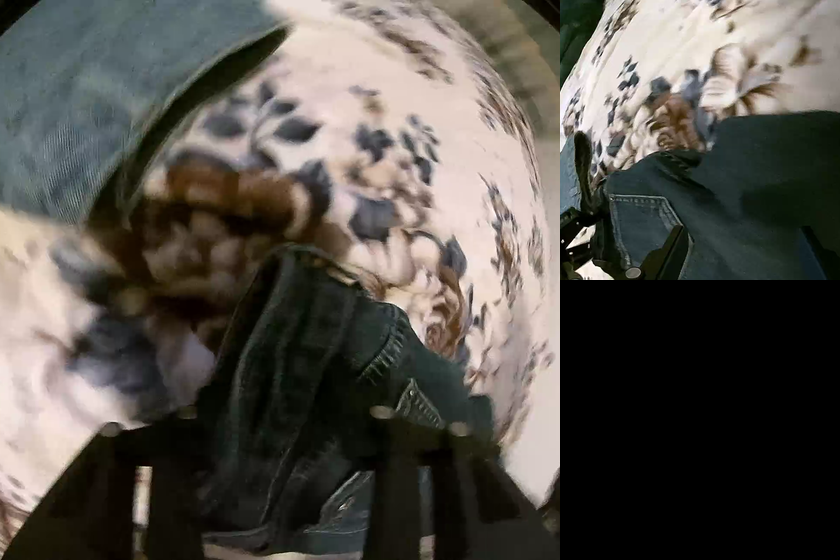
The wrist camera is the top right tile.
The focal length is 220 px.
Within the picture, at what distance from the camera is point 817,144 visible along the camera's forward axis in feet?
0.419

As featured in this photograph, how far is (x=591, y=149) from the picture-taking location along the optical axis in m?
0.464

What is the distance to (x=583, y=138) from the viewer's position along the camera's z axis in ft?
1.624

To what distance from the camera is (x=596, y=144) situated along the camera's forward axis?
0.444m

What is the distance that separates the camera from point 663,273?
0.071 m

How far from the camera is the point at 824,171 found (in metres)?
0.119

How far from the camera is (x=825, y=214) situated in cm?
11.2

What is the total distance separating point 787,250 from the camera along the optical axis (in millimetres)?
120

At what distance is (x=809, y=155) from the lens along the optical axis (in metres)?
0.129
